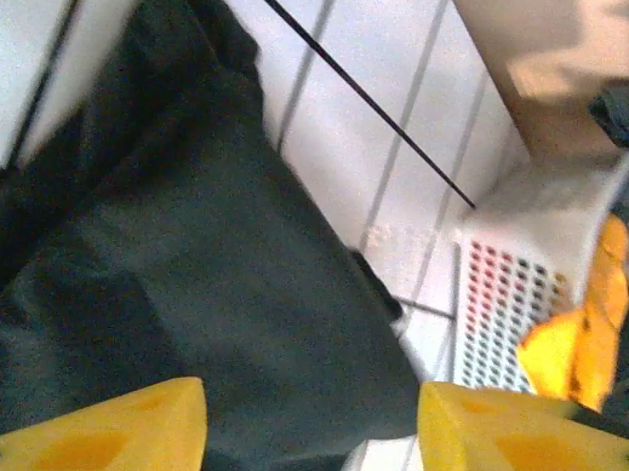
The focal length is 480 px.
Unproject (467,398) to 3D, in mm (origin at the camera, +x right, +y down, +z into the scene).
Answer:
(26, 27, 81)

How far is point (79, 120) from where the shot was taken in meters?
0.14

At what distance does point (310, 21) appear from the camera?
214 millimetres

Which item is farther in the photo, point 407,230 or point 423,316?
point 423,316

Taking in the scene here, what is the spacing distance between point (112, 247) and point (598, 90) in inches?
16.44

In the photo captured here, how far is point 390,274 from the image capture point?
333 millimetres

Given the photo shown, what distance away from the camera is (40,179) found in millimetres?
138

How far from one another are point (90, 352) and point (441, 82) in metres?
0.28

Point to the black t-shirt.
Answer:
[184,251]

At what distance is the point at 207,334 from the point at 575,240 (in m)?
0.26

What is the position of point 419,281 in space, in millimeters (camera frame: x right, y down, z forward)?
(82, 36, 376)

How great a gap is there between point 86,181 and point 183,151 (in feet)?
0.10

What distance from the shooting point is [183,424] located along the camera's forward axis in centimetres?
8.0

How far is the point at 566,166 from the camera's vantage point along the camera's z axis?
42.6 centimetres

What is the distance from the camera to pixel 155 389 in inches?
3.33

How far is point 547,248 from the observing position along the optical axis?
0.34 metres

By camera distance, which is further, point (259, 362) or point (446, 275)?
point (446, 275)

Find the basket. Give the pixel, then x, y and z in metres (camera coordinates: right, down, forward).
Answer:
(512, 300), at (0.155, 0.051, 0.380)

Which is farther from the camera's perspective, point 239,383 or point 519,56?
point 519,56
